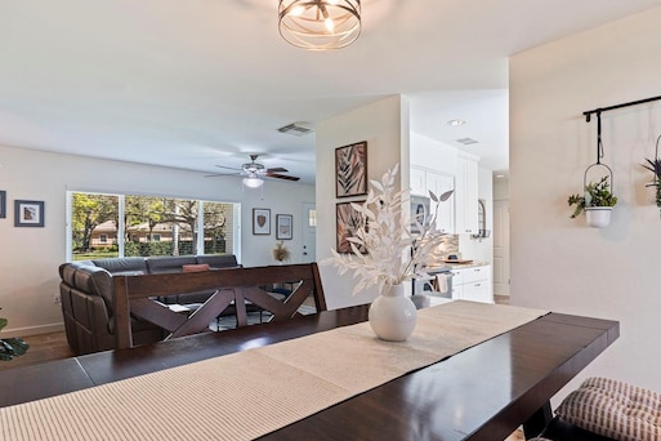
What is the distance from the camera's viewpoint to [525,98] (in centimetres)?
238

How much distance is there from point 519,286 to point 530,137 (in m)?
0.96

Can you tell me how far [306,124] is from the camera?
3.93m

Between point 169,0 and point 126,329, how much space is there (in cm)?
158

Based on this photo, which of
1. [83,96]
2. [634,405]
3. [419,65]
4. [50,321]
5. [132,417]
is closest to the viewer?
[132,417]

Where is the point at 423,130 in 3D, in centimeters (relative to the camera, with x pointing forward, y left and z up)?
(418, -105, 100)

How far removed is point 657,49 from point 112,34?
2.94 m

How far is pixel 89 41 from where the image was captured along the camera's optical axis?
2265 mm

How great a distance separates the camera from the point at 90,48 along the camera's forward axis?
2340 millimetres

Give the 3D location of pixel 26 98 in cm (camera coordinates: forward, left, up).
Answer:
(317, 253, 101)

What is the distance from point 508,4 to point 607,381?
178 cm

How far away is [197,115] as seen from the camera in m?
3.62

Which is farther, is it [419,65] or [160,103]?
[160,103]

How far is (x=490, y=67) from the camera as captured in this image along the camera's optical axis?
2579 millimetres

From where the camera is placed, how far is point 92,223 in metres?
5.51

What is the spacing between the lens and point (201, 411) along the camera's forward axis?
0.73 meters

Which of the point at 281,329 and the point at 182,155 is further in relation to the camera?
the point at 182,155

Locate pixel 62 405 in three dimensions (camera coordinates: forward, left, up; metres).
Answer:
(0.76, 0.56, -0.39)

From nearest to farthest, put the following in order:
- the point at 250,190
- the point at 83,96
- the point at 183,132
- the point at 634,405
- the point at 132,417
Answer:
the point at 132,417, the point at 634,405, the point at 83,96, the point at 183,132, the point at 250,190

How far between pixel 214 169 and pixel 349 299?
406 centimetres

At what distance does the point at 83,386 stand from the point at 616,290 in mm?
2415

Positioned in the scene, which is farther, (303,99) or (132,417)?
(303,99)

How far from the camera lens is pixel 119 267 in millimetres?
5326
